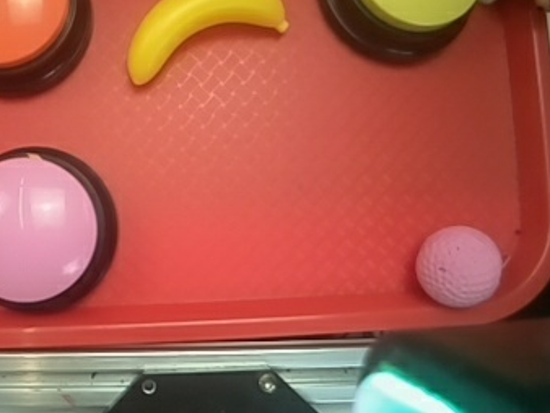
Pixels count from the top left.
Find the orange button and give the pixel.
[4, 2]

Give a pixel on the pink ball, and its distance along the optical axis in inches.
[459, 265], 11 inches

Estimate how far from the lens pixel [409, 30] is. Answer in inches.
About 11 inches

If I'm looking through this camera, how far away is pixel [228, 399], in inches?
About 10 inches

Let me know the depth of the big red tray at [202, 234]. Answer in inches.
About 11 inches

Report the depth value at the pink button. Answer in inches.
About 9 inches

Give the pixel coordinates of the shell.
Not found

